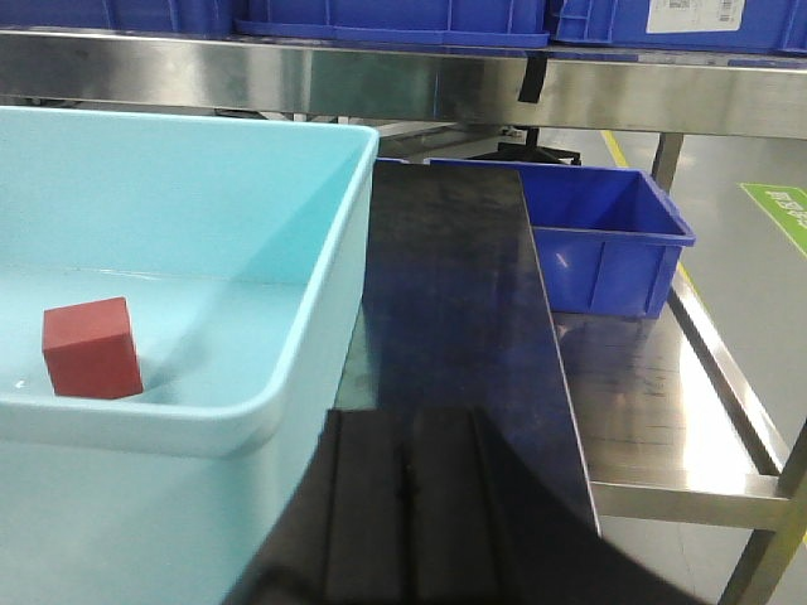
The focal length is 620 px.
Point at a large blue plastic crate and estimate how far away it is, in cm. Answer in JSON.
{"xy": [421, 22], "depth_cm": 71.5}
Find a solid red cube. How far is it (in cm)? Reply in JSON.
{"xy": [88, 345], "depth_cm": 27.8}
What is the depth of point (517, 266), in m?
0.440
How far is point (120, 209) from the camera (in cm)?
37.9
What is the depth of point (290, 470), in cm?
19.0
